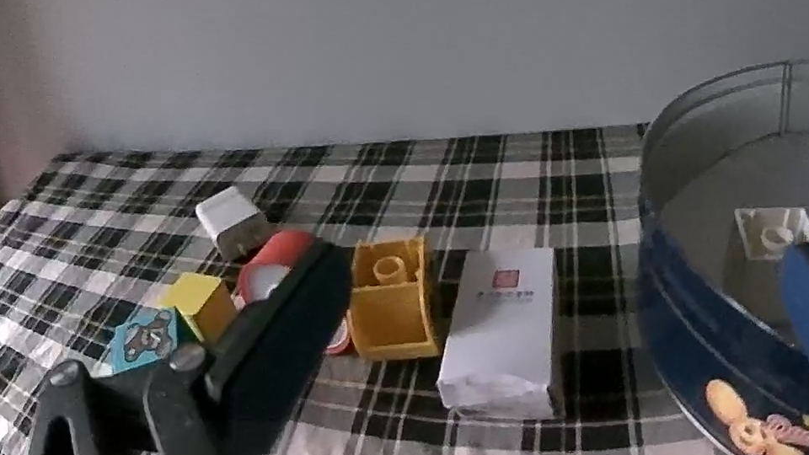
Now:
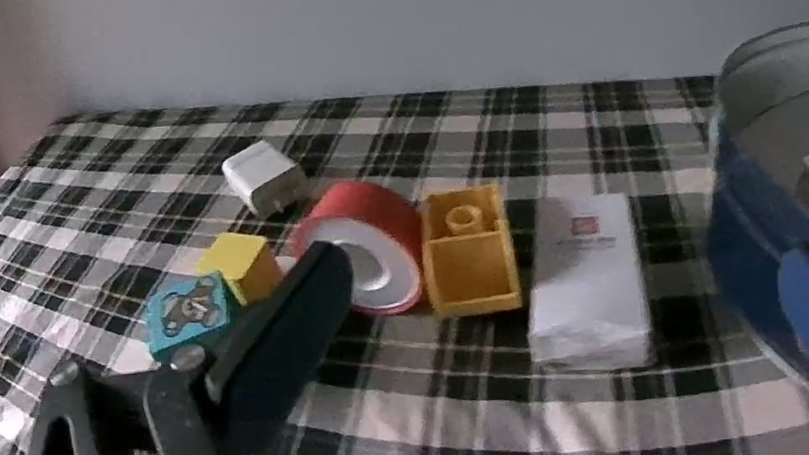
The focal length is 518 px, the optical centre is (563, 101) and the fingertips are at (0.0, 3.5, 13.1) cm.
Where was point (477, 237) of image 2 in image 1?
[399, 287]
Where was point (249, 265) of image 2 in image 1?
[203, 303]
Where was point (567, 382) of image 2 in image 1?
[479, 428]
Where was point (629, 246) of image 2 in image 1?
[548, 300]
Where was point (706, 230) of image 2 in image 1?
[637, 284]
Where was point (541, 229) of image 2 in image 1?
[465, 281]
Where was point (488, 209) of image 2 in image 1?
[412, 260]
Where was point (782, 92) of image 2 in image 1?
[738, 137]
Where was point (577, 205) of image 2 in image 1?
[503, 258]
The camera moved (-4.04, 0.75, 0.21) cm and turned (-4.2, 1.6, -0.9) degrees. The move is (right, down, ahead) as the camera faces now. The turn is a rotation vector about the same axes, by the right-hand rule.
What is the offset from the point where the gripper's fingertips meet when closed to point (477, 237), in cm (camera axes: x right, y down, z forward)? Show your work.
Match in image 1: (399, 287)
Lens distortion: too large to triangulate
Depth ≈ 18.8 cm
Right of the camera ≈ -3.2 cm
Down from the camera ≈ 5.1 cm
Offset = (right, down, depth) − fingertips = (-3.2, 5.1, 18.8) − (0.0, 3.5, 13.1) = (-3.2, 1.6, 5.7) cm
Between the fingers? no
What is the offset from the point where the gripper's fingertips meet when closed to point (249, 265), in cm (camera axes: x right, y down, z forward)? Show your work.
Match in image 1: (203, 303)
Lens distortion: too large to triangulate
Depth ≈ 18.7 cm
Right of the camera ≈ -13.6 cm
Down from the camera ≈ 7.2 cm
Offset = (right, down, depth) − fingertips = (-13.6, 7.2, 18.7) − (0.0, 3.5, 13.1) = (-13.6, 3.7, 5.6) cm
Between the fingers? no
